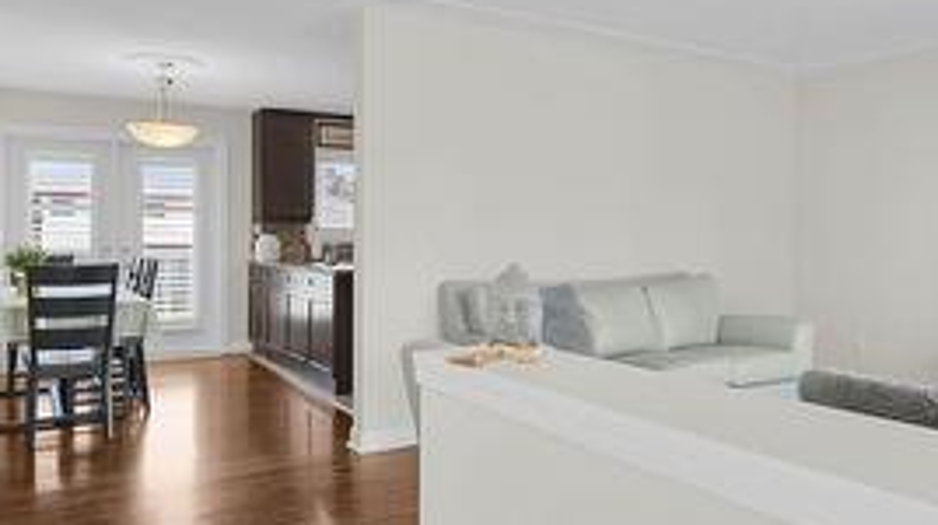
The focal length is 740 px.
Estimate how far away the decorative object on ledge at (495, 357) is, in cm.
142.4
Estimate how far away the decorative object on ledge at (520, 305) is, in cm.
150.5
